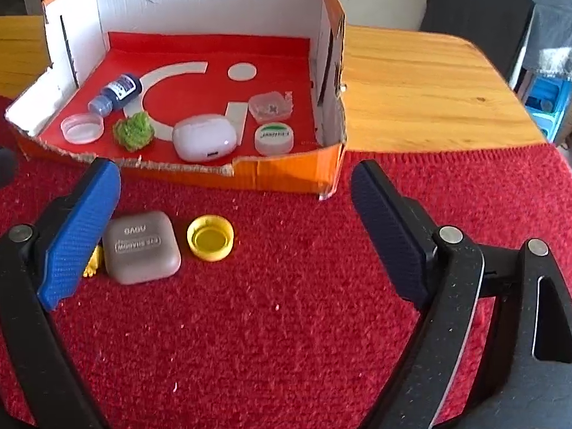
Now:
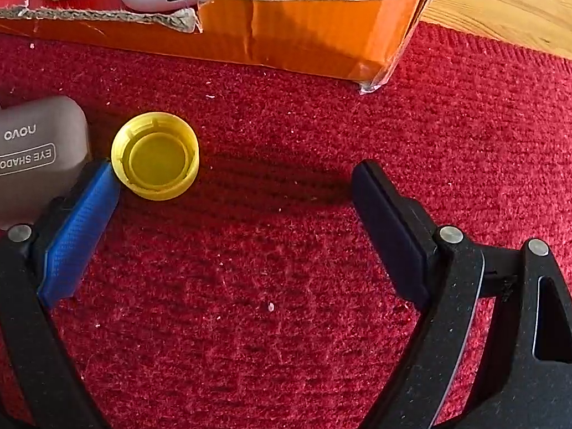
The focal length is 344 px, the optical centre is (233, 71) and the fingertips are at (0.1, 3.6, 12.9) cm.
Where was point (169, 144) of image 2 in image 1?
[215, 232]
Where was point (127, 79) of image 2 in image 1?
[186, 200]
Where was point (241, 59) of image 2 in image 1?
[251, 187]
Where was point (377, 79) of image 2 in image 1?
[328, 191]
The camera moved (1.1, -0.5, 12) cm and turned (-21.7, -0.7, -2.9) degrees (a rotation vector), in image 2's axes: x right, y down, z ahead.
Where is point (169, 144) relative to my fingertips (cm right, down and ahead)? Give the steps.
Same point in image 1: (215, 232)
Lens distortion: too large to triangulate
Depth by eye ≈ 11.9 cm
Right of the camera = (x - centre x) · depth / focal length = (169 - 233) · 11.9 / 344 = -2.2 cm
Down from the camera = (y - centre y) · depth / focal length = (144 - 71) · 11.9 / 344 = 2.5 cm
Offset = (right, down, depth) - fingertips = (-2.2, 2.5, 11.9) - (0.1, 3.6, 12.9) = (-2.3, -1.1, -1.0) cm
Between the fingers? maybe
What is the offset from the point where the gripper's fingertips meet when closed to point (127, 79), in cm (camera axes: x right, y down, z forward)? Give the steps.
Same point in image 1: (186, 200)
Lens distortion: small
Corrected for the turn = (186, 200) rotated by (21.7, 0.7, 2.9) degrees = (190, 62)
Parallax in x = 190 - 127 = 63 px
Pixels from centre = 190 - 233 = -43 px
Depth = (focal length · move right - pixels from centre · move ahead) / parallax = (344 · 1.1 - (-43) · 12) / 63 = (378.4 - (-516)) / 63 = 894.4 / 63 = 14.2 cm
Right of the camera = (x - centre x) · depth / focal length = (127 - 233) · 14.2 / 344 = -4.4 cm
Down from the camera = (y - centre y) · depth / focal length = (79 - 71) · 14.2 / 344 = 0.3 cm
Offset = (right, down, depth) - fingertips = (-4.4, 0.3, 14.2) - (0.1, 3.6, 12.9) = (-4.5, -3.3, 1.3) cm
Between the fingers? no
